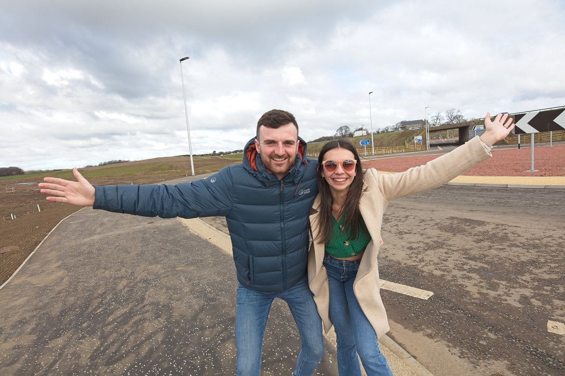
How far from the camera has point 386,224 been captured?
6.99 m

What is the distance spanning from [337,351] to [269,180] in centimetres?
150

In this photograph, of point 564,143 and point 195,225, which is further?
point 564,143

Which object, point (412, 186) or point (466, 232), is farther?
point (466, 232)

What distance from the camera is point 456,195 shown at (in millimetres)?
9719

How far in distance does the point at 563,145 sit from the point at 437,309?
32642 millimetres

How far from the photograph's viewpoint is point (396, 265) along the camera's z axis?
456 centimetres

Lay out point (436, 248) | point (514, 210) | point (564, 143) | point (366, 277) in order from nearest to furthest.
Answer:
1. point (366, 277)
2. point (436, 248)
3. point (514, 210)
4. point (564, 143)

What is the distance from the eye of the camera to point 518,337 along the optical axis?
8.77 feet

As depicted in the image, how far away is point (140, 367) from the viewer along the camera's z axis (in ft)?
9.09

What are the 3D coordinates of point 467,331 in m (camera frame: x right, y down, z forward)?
(1.77, 1.38, 2.84)

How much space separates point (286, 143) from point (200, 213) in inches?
33.3

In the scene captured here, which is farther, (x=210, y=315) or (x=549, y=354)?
(x=210, y=315)

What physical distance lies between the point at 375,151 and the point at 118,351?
5804cm

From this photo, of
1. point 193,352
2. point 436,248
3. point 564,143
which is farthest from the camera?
point 564,143

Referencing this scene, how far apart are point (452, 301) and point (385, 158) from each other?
109 ft

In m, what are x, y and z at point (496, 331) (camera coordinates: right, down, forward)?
(2.02, 1.36, 2.79)

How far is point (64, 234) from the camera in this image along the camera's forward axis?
27.9 feet

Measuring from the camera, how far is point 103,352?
3025 mm

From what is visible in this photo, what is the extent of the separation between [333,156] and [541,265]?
3.87 meters

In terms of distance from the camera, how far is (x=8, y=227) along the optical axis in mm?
10492

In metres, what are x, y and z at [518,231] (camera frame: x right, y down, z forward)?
(4.40, 0.82, 5.53)

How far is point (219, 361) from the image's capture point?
279 centimetres
